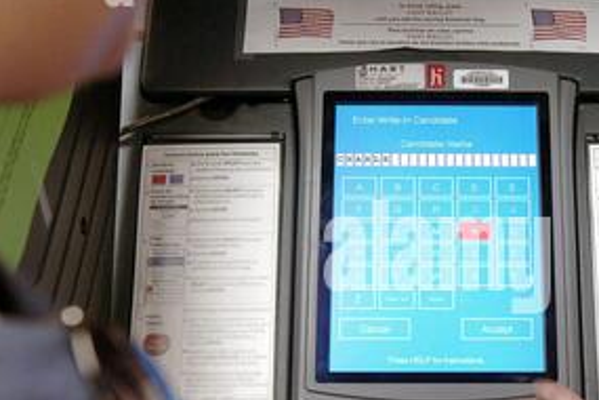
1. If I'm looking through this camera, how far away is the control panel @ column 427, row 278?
1.33 m.
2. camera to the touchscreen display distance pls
1.33 m.
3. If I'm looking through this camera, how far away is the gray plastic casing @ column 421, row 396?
1.32 m.
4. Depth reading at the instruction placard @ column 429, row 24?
1.41 m.
